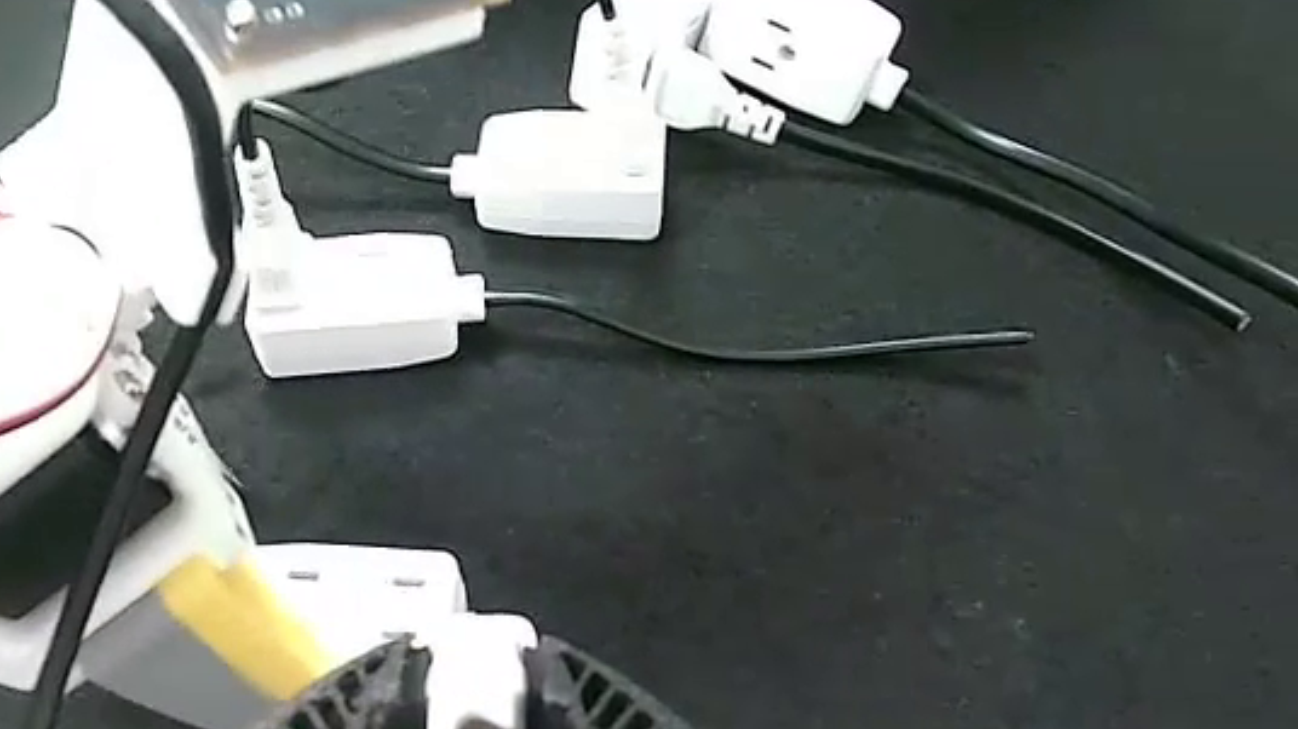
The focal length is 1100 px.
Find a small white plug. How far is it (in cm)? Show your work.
Position in the image: (550, 173)
Endpoints: (454, 167), (664, 175)
Span in the image = √((664 − 454)² + (175 − 167)²) = 210 px
True span ≈ 5.4 cm
Distance = focal length × true span ÷ span in the image = 1100 × 5.4 ÷ 210 = 28.3 cm
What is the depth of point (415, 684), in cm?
12.2
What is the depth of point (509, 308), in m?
0.274
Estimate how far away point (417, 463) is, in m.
0.253
